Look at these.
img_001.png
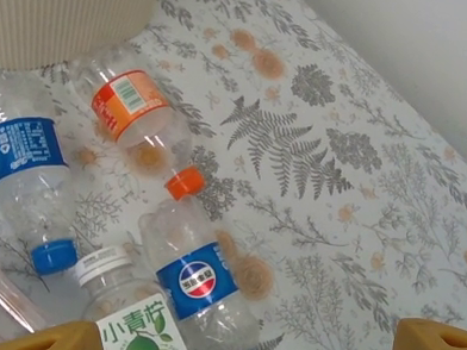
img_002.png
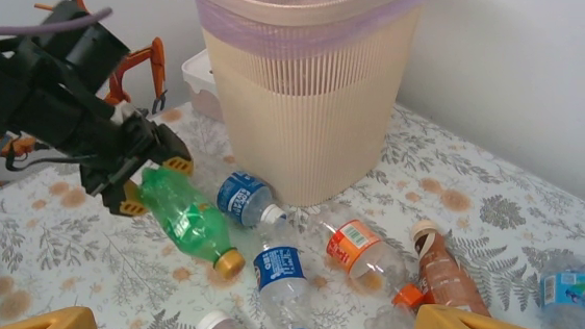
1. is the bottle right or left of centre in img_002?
Left
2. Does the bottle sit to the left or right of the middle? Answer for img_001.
Left
